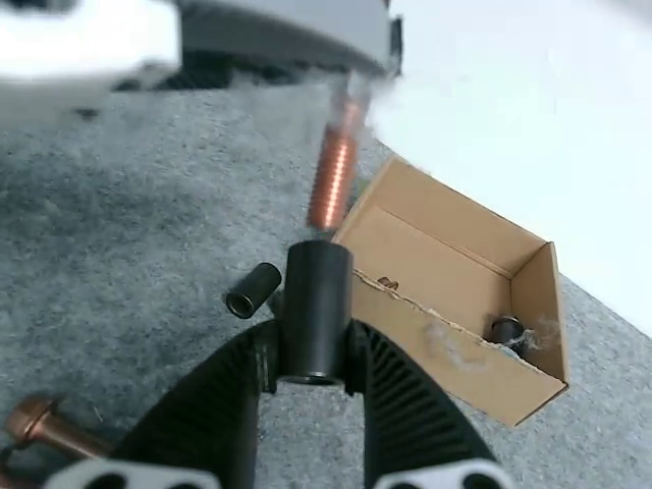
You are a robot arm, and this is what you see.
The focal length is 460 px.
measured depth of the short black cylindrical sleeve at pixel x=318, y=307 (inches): 5.0
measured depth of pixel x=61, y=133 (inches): 12.2
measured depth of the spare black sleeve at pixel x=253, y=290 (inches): 10.1
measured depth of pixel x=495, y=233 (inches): 14.8
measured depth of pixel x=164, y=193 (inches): 12.1
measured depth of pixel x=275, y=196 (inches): 14.0
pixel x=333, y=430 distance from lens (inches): 9.0
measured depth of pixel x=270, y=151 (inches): 15.8
